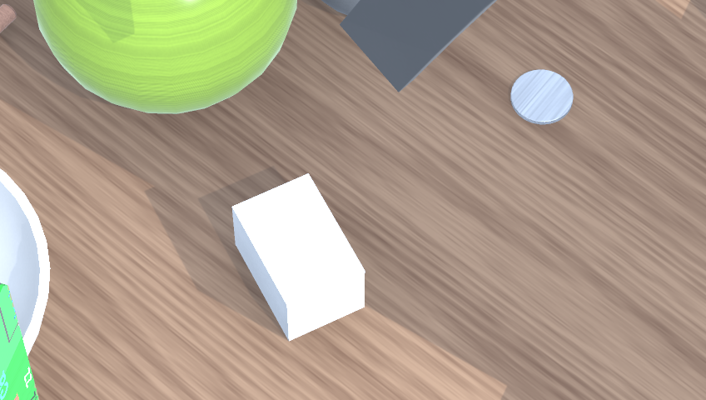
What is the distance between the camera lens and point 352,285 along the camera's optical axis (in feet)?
2.324

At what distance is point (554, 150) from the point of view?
75.3 centimetres

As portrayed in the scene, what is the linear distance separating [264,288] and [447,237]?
6.1 cm

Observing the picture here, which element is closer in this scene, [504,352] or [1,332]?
[1,332]

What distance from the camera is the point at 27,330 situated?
0.682 meters

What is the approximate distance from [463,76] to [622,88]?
5.2 cm

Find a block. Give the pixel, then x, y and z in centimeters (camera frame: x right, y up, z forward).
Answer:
(299,257), at (-1.6, -1.7, 70.6)

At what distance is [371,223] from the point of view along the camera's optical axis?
74.0 cm

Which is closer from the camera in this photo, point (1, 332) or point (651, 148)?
point (1, 332)

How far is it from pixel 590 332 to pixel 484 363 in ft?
0.114

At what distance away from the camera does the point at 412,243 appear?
0.736m

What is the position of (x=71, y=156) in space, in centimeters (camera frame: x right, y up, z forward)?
(-9.1, 1.4, 75.2)

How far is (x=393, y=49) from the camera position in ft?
1.693

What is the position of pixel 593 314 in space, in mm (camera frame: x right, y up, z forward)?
(74, -35, 723)

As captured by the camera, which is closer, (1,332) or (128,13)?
(1,332)

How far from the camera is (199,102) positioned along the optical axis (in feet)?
2.389

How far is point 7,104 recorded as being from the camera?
762 mm

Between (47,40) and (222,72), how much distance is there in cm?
5.8
